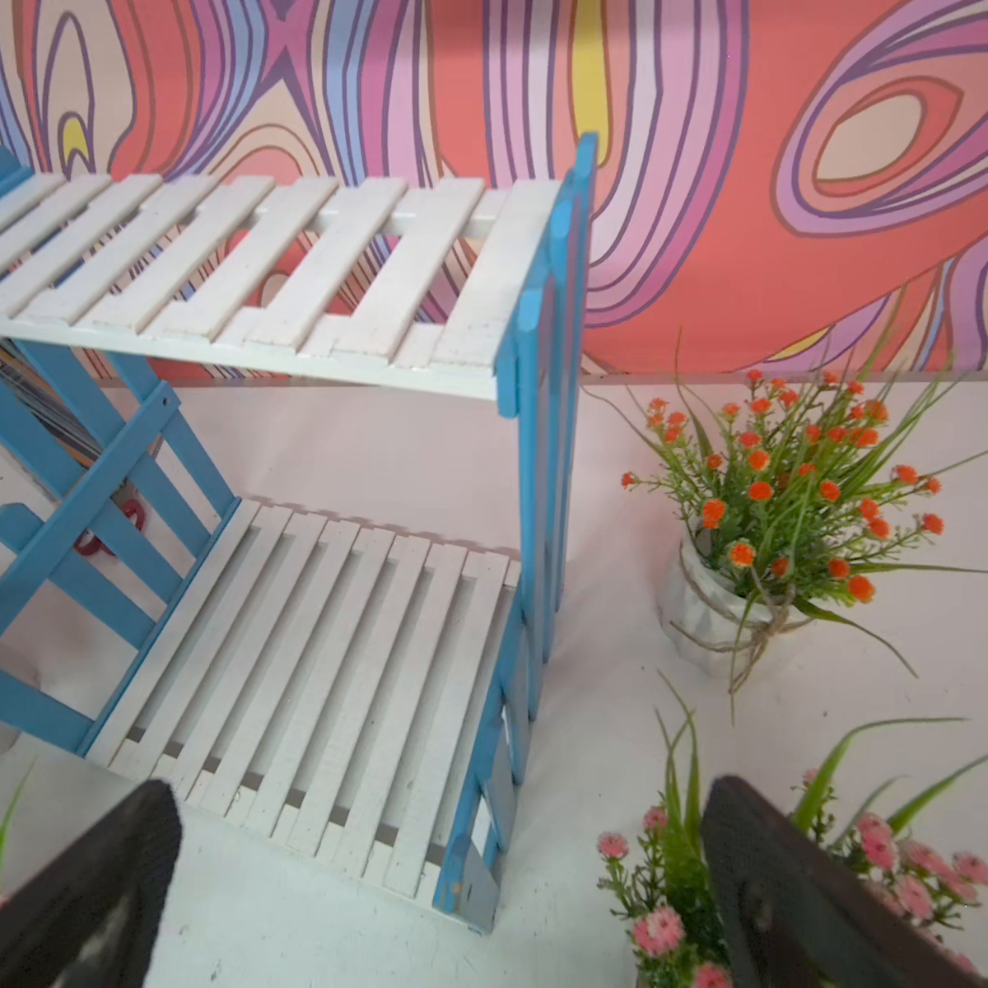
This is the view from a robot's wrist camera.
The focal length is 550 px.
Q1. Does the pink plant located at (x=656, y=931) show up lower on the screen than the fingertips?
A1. Yes.

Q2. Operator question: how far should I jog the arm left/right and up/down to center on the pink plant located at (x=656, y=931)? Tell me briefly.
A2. 2.6 in right and 4.2 in down, roughly.

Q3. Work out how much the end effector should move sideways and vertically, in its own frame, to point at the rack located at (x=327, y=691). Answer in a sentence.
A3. Move 3.3 in left and 7.7 in down.

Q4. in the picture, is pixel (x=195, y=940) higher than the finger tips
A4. No.

